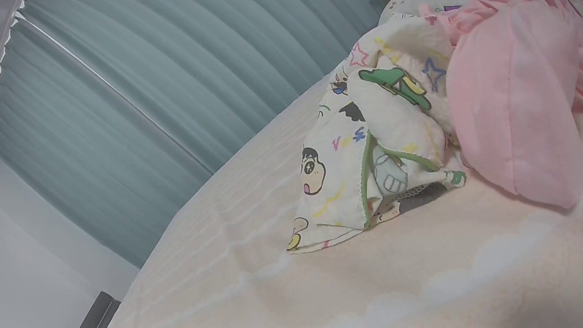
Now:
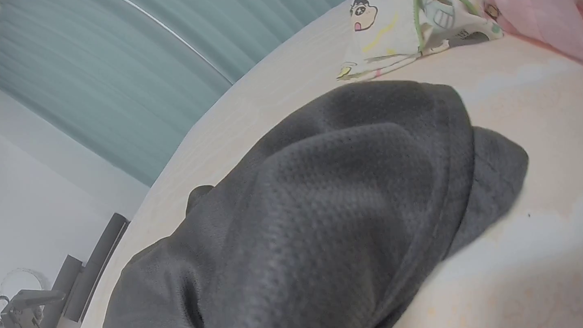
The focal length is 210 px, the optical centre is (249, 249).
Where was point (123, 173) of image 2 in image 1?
[111, 252]
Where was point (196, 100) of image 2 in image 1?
[180, 186]
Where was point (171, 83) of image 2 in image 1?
[156, 171]
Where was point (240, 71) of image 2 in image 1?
[217, 160]
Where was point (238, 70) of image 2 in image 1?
[216, 159]
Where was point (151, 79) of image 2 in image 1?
[138, 166]
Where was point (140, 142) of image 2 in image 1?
[127, 223]
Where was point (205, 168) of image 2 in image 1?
[180, 297]
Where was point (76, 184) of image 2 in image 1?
[63, 261]
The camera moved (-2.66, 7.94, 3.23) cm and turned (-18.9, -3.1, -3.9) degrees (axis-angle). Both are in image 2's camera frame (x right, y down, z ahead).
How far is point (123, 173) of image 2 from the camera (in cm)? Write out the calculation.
Same point in image 1: (111, 252)
Lens distortion: too large to triangulate
Depth ≈ 214.4 cm
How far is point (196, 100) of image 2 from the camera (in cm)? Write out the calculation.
Same point in image 1: (180, 186)
Lens distortion: too large to triangulate
Depth ≈ 136.4 cm
